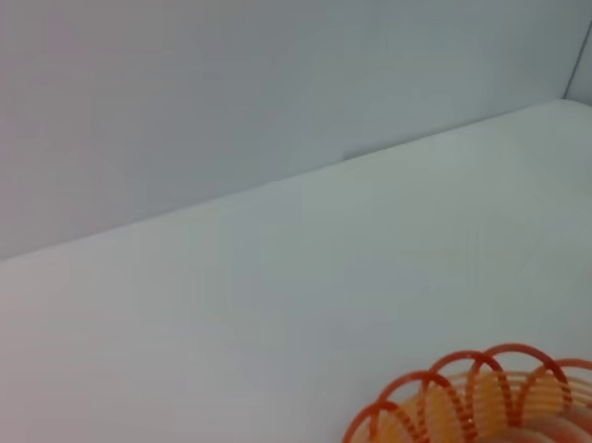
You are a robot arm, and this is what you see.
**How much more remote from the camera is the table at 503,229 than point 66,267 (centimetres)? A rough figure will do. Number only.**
13

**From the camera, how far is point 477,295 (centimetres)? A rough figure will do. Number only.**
48

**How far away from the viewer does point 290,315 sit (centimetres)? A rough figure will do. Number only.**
43

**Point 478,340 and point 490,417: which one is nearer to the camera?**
point 490,417

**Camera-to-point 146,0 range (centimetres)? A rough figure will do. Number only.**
42

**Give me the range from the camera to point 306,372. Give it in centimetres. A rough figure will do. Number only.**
39

